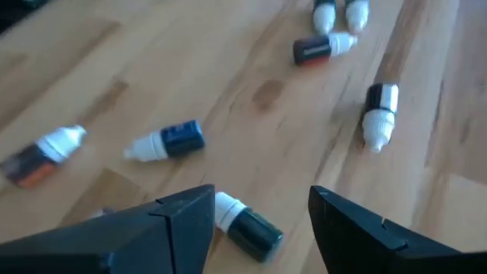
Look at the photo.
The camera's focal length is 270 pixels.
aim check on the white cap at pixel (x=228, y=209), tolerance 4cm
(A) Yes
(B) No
(A) Yes
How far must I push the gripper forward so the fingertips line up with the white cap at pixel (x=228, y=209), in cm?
2.6cm
